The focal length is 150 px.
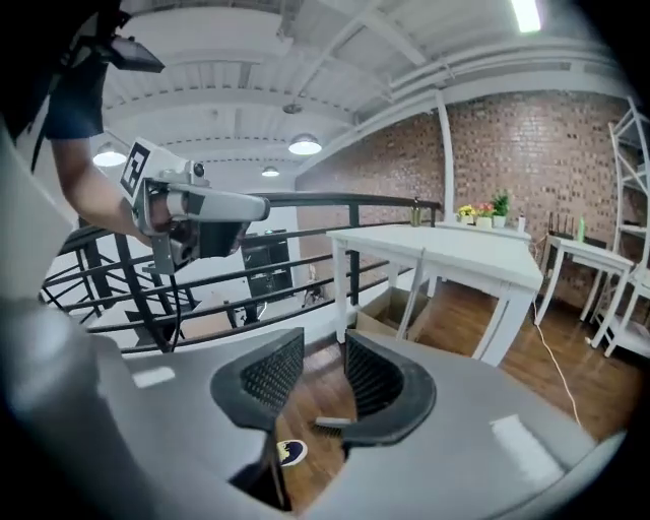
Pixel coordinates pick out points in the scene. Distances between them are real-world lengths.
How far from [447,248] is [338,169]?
11.962 ft

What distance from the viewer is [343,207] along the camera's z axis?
352.1 cm

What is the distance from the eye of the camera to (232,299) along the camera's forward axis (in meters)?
5.18

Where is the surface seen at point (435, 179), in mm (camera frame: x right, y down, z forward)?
(1497, -1043, 1694)

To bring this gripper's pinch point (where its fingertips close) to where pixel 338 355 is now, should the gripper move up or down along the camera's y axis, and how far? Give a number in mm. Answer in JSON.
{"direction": "down", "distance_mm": 575}

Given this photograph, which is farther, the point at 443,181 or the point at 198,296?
the point at 198,296

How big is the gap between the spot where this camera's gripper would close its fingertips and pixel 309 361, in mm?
946

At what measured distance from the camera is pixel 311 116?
2.11 m

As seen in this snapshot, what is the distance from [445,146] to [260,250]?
20.689ft

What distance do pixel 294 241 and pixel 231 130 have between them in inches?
184.24

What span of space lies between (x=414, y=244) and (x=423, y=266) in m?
0.08

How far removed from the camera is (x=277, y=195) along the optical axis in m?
0.74

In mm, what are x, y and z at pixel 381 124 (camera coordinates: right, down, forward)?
(972, -2267, 2075)

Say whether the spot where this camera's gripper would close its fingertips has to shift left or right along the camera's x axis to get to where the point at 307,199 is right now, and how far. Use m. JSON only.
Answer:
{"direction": "left", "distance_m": 0.093}

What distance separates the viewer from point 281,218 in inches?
232.59

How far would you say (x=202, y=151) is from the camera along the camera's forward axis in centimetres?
269.4

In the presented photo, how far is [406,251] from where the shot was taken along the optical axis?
418 millimetres

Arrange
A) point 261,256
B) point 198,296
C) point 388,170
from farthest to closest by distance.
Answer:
point 261,256 > point 198,296 > point 388,170

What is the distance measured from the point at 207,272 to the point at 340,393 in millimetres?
5538

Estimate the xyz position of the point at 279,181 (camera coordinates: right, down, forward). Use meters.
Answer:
(-1.697, -2.823, 5.340)

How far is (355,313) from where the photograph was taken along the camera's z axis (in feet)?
3.82

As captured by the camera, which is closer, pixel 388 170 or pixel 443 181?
pixel 443 181

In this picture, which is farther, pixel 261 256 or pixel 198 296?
pixel 261 256

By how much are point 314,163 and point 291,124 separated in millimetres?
1478

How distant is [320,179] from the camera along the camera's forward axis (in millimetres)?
4147

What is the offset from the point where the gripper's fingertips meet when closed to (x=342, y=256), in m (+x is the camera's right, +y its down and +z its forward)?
(0.101, -0.051, 0.693)

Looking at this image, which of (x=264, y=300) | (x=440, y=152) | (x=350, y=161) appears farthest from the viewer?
(x=350, y=161)
